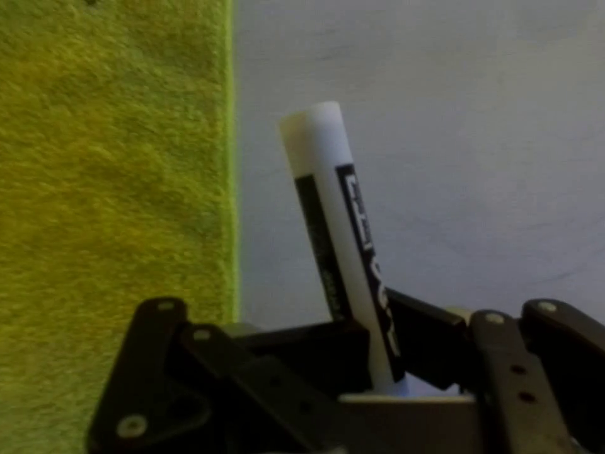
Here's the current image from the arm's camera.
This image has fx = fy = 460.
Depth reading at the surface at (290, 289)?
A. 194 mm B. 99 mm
A
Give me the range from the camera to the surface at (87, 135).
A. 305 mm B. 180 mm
B
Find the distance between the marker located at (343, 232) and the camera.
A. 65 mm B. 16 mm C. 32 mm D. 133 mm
D
